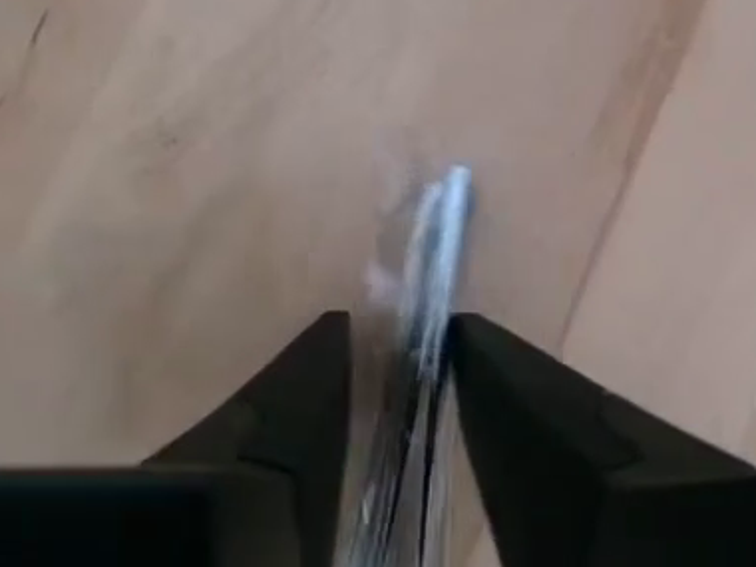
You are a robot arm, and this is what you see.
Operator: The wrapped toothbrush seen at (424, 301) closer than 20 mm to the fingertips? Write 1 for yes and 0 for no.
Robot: 1
